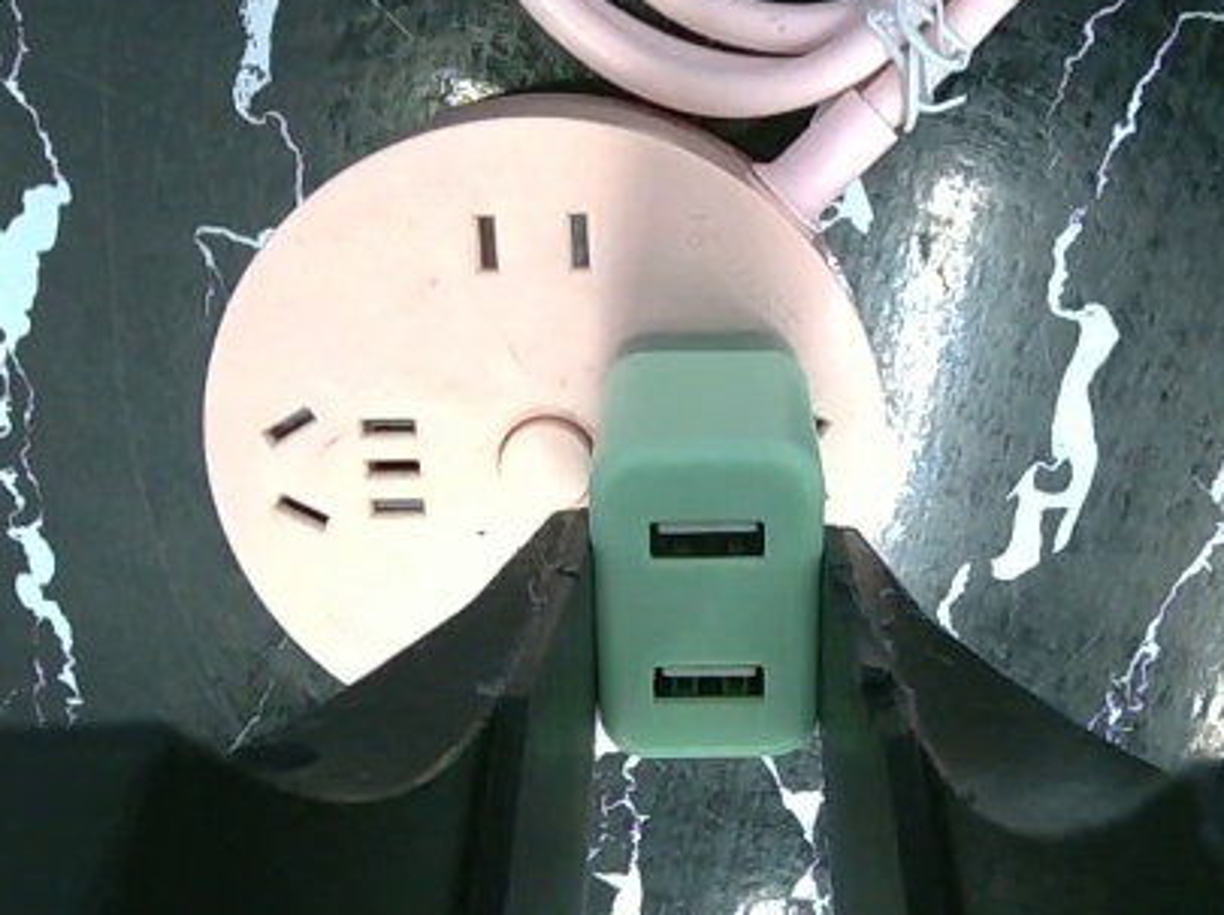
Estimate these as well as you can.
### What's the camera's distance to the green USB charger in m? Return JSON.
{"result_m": 0.13}

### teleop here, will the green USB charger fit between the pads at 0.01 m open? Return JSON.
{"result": false}

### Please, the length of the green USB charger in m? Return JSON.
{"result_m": 0.05}

